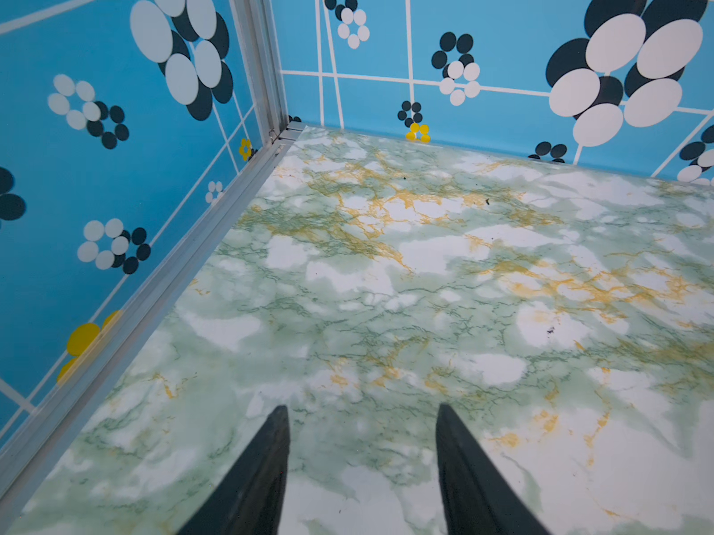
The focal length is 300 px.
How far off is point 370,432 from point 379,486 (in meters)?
0.028

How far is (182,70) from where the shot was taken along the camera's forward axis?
309mm

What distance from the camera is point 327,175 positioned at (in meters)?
0.378

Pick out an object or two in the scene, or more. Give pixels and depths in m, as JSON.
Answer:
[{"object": "blue flowered wall", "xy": [7, 278], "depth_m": 0.209}]

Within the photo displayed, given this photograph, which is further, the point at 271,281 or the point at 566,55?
the point at 566,55

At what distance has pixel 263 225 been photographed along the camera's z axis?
12.70 inches

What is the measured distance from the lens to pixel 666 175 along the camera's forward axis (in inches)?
16.61

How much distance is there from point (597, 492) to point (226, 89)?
50.6 centimetres

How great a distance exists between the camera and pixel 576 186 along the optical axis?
375 mm

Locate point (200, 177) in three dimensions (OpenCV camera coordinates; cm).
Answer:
(-19.5, -10.6, 36.9)

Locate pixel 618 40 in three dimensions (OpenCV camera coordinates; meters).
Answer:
(0.305, -0.248, 0.336)

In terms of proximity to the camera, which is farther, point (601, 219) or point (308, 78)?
point (308, 78)

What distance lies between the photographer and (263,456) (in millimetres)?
74

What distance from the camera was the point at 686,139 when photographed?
38.7cm

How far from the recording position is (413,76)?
1.328ft

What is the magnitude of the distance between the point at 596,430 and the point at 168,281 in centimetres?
37.8

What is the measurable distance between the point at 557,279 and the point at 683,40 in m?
0.308
